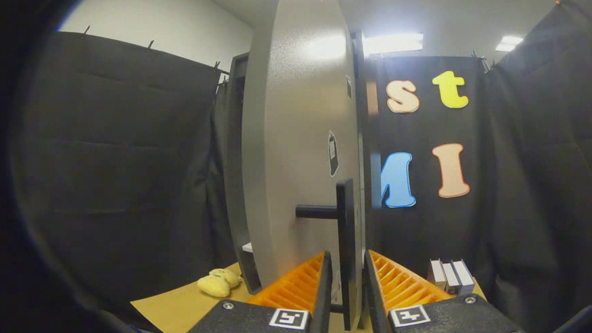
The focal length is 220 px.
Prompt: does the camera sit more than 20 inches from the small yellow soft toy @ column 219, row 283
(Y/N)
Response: Y

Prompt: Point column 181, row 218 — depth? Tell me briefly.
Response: The camera is 44.8 inches from point column 181, row 218.

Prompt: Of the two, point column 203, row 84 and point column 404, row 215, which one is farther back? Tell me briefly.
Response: Point column 203, row 84, I'd say.

